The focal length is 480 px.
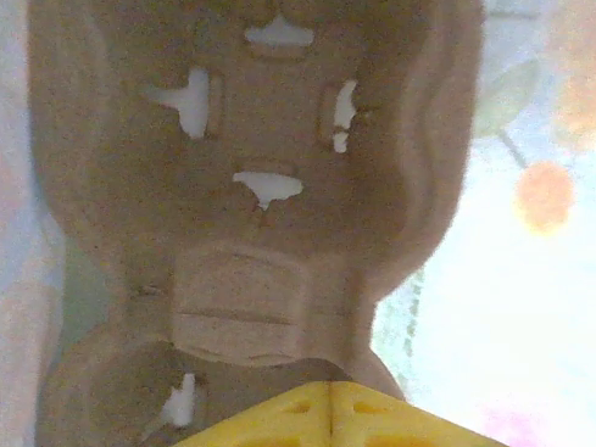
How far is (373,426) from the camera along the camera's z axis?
0.232ft

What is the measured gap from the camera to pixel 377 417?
7.4 centimetres

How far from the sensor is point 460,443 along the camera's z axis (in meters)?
0.065

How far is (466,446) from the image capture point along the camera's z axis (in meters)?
0.064

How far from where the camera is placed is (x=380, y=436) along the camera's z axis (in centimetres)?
6.9

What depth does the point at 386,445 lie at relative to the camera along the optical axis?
0.069 m

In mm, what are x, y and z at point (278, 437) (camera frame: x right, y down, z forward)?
(-3, 32, 70)

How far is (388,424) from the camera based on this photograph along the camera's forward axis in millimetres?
71

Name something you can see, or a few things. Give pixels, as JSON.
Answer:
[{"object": "brown cup tray", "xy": [261, 117]}]

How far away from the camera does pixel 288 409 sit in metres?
0.078
